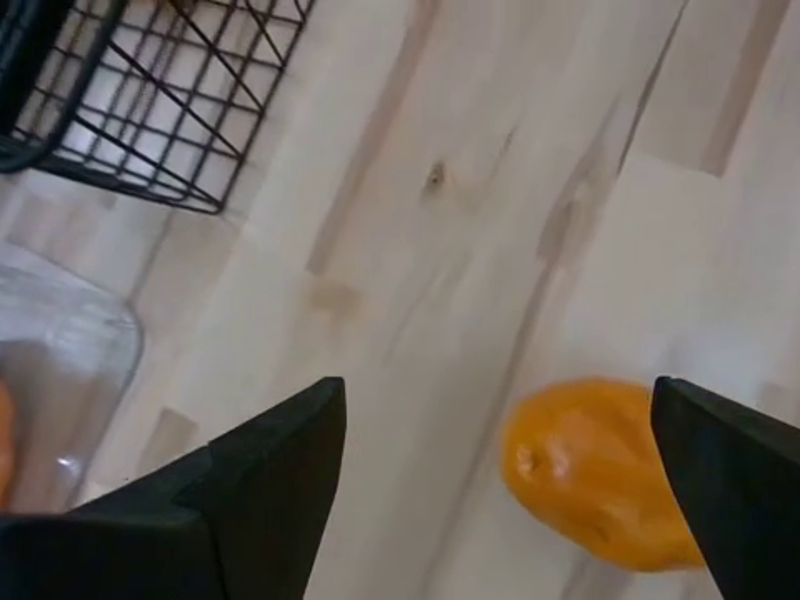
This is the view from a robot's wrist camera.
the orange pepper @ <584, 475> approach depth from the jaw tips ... 0.061 m.
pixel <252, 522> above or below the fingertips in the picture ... Below.
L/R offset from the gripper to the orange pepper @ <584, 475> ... Right by 0.036 m.
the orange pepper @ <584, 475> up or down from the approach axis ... Down.
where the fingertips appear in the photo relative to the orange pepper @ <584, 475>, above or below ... Above.
